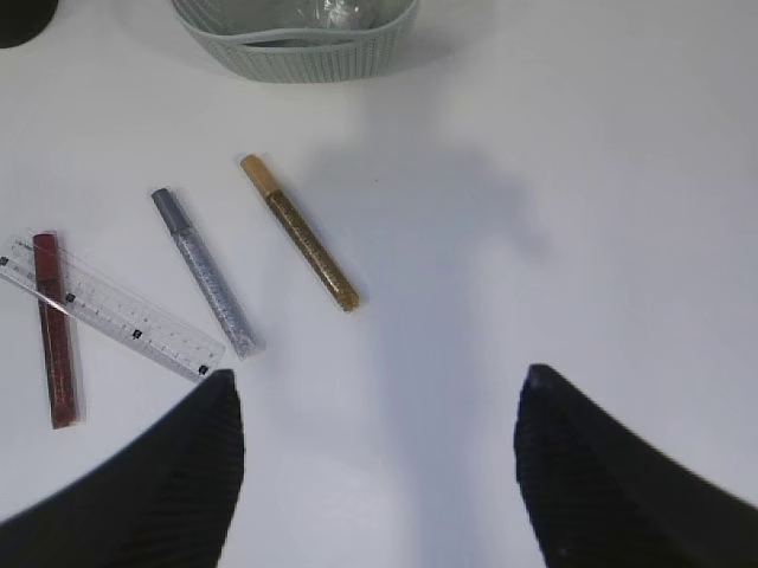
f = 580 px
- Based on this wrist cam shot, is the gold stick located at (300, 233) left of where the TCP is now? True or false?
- True
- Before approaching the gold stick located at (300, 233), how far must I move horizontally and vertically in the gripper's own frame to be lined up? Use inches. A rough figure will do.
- Go 2 inches left and 3 inches down.
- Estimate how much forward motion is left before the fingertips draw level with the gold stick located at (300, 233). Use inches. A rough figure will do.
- Around 11 inches forward.
